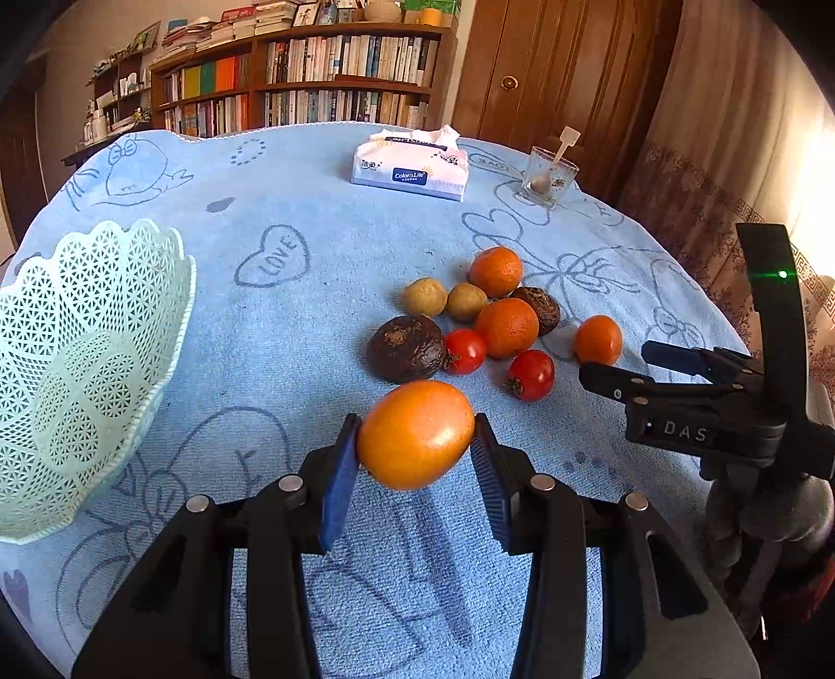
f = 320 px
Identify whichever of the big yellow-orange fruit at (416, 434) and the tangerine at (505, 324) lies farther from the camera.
tangerine
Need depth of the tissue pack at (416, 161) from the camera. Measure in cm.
31.1
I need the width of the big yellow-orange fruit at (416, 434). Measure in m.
0.042
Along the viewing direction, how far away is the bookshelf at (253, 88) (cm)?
97.1
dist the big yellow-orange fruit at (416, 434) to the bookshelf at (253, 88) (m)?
1.630
